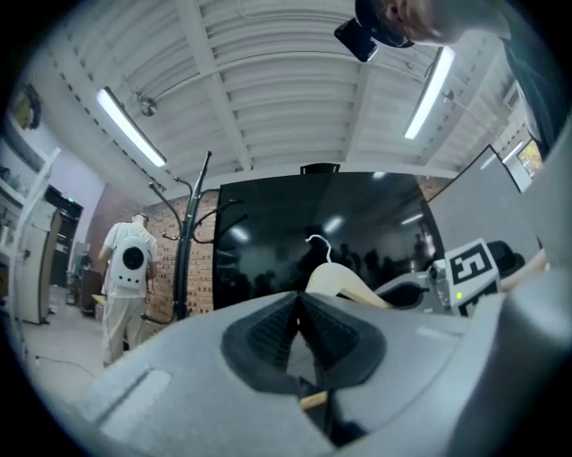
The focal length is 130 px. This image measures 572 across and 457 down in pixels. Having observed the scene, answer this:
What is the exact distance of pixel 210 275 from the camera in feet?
4.030

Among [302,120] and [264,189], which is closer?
[264,189]

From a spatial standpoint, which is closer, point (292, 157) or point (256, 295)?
point (256, 295)

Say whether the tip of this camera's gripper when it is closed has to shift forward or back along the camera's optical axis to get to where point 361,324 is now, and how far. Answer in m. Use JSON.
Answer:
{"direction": "back", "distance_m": 0.056}

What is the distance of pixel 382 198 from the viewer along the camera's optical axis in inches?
23.12

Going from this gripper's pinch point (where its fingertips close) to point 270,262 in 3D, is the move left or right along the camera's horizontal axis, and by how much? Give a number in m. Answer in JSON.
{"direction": "left", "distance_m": 0.087}

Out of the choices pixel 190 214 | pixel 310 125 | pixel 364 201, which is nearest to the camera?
pixel 190 214

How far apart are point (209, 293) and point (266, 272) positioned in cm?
109.7

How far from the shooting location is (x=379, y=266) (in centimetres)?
47.3

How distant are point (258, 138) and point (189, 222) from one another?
1.531m

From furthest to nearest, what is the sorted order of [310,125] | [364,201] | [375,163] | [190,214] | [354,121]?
[375,163] → [310,125] → [354,121] → [364,201] → [190,214]

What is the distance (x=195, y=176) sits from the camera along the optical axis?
1896 mm

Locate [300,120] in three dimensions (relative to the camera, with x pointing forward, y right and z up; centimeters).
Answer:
(132.5, 11.7, 124.8)

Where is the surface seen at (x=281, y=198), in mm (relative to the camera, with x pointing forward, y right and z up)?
(604, -39, 133)

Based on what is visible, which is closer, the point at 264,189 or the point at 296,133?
the point at 264,189

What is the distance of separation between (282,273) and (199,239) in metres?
1.350

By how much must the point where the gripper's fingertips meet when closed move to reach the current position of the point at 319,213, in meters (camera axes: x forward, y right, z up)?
(0.460, 0.116, 0.114)

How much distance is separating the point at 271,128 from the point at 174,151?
1405 millimetres

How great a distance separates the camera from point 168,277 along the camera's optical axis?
120.9 cm

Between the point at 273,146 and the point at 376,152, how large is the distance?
1.522m

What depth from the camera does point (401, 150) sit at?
1587 millimetres

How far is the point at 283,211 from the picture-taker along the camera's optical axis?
1.909ft

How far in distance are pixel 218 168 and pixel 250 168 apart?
0.529 meters

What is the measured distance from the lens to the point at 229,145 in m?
1.525

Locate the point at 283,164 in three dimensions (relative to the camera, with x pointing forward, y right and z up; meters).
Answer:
(1.904, -0.103, 0.947)

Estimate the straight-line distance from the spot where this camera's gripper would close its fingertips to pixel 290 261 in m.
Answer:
0.404

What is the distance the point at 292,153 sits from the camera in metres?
1.763
